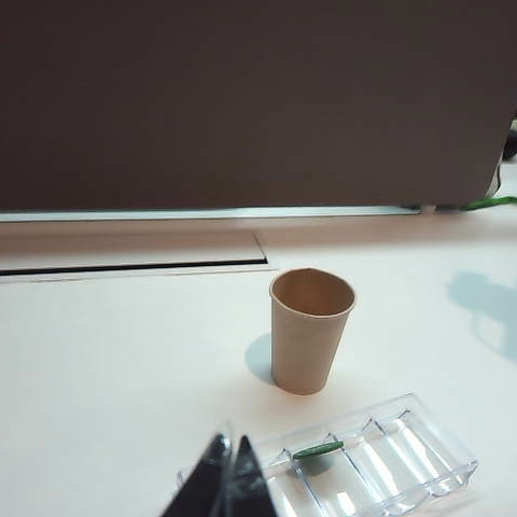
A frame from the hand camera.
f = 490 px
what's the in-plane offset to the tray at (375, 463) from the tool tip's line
right 8.2 centimeters, then down 23.5 centimeters
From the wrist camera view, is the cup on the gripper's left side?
no
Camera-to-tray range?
37.1 centimeters
